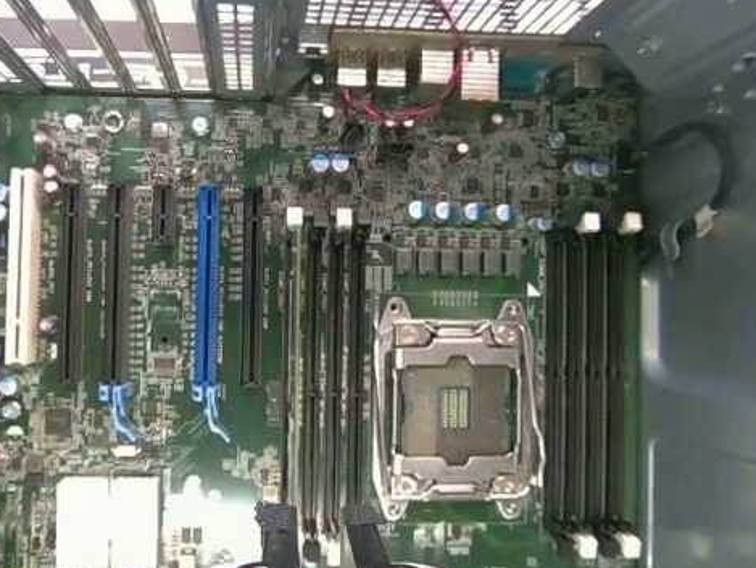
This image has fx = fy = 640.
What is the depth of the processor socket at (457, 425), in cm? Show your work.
Physical span ≈ 8.3 cm
Edge pixels: (457, 321), (457, 499)
Span in pixels = 499 − 321 = 178 px
Distance from the camera = focal length × physical span / span in pixels = 640 × 8.3 / 178 = 29.8 cm
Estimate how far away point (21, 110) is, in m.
0.29
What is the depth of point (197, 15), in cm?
21.4
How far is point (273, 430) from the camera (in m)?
0.30
